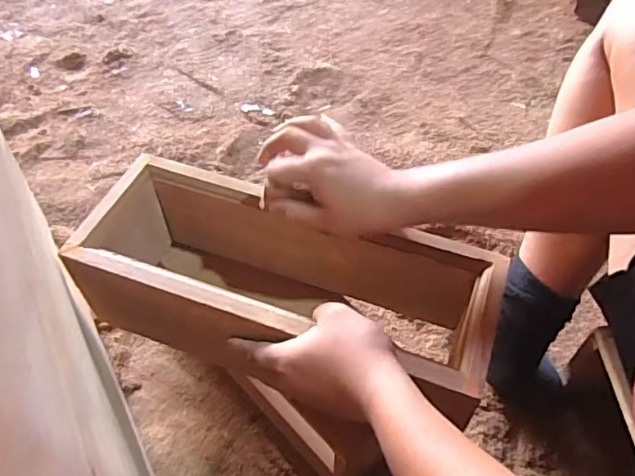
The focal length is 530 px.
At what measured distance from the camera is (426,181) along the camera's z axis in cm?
46.0

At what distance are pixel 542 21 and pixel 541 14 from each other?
1.10 inches

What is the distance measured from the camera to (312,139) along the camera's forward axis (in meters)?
0.488

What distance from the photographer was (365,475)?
61.3 cm

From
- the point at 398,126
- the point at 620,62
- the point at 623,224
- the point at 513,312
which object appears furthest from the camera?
the point at 398,126

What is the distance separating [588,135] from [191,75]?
0.883 metres

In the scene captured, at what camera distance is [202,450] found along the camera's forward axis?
0.635 meters

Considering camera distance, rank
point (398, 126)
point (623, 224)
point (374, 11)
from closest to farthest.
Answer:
point (623, 224)
point (398, 126)
point (374, 11)

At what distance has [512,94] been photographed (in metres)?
1.065

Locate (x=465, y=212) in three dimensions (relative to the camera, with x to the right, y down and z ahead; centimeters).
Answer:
(12.5, -2.2, 44.8)

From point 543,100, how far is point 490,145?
176 mm

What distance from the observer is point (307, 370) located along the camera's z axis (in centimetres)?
41.1

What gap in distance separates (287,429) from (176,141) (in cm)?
57.0

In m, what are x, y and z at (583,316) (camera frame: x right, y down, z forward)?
(0.379, 0.113, 0.756)

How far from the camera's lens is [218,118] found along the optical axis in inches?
40.00

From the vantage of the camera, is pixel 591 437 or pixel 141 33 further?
pixel 141 33

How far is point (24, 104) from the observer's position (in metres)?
1.009

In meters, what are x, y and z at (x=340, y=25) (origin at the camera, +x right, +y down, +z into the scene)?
(0.052, -0.495, 1.234)

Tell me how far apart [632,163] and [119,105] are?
3.007 feet

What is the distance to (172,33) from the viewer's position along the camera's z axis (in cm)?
120.1

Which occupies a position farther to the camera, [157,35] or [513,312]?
[157,35]

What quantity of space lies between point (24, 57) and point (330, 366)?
1049 millimetres

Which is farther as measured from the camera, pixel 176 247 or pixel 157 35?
pixel 157 35
